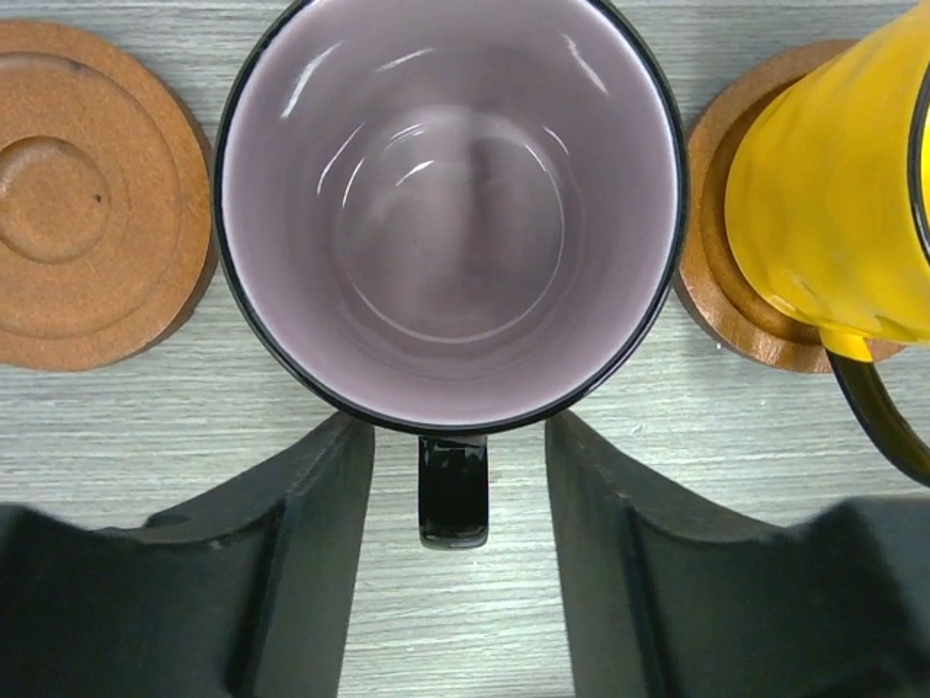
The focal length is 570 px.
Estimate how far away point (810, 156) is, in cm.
13.5
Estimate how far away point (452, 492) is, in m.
0.126
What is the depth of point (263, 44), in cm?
9.9
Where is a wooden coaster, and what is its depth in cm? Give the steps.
Pixel: (108, 261)
Endpoints: (107, 44), (107, 362)
Apparent span = 362 - 44 = 318 px
Actual span ≈ 10.0 cm
Depth = focal length × actual span / apparent span = 570 × 10.0 / 318 = 17.9 cm
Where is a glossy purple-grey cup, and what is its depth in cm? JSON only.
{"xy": [504, 233], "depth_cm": 17.8}
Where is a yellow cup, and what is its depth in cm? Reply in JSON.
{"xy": [829, 185], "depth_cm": 12.8}
